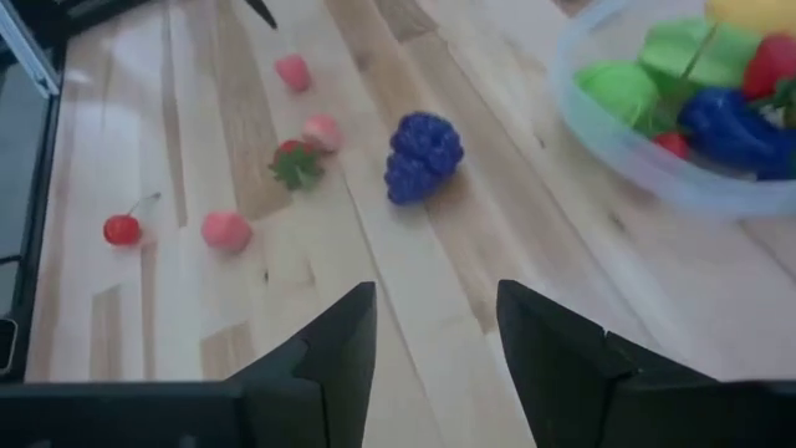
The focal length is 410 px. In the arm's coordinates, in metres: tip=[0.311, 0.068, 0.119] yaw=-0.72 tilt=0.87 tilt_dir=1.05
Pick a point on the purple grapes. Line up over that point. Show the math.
Purple grapes: pixel (423, 154)
Spot straight below the gripper: (473, 370)
Gap right in the image ≈ -0.018 m
Gap up in the image ≈ 0.122 m
Image right, in the arm's axes = (cos(yaw), sin(yaw)) = (cos(-0.72), sin(-0.72)) = (0.752, -0.659)
Image up, in the arm's axes = (-sin(yaw), cos(yaw)) = (0.659, 0.752)
Move = gap right · image right + gap up · image up = -0.018 · (0.752, -0.659) + 0.122 · (0.659, 0.752) = (0.067, 0.104) m
Target = tip + move = (0.311, 0.068) + (0.067, 0.104) = (0.378, 0.172) m
Length of the move = √(0.067² + 0.104²) = 0.124 m
Already lined up (within 0.02 m)? 0.124 ≥ 0.02, so no
